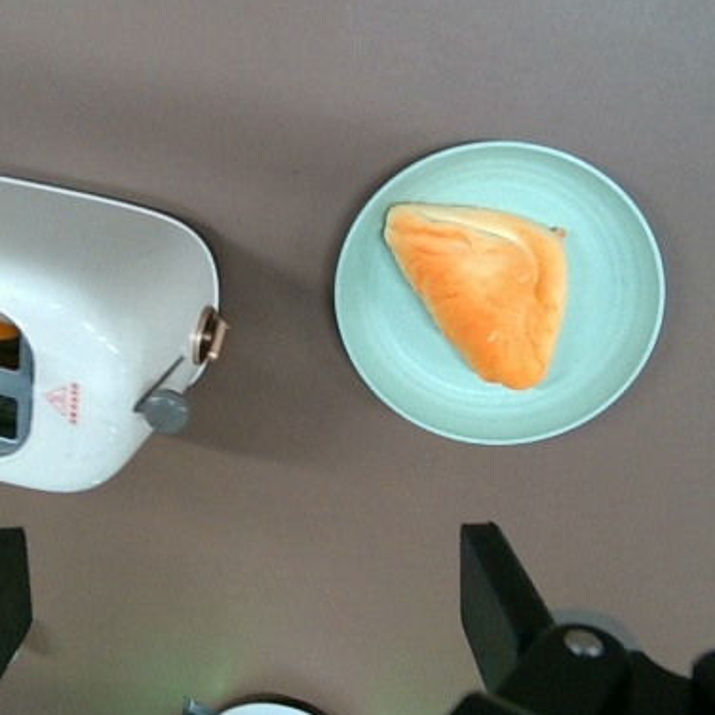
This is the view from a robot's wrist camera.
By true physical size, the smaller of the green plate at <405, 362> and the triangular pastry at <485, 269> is the triangular pastry.
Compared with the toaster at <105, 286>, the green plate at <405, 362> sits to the right in the photo.
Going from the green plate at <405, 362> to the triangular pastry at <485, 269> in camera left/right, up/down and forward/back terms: 4 cm to the right, 6 cm up and 6 cm back.
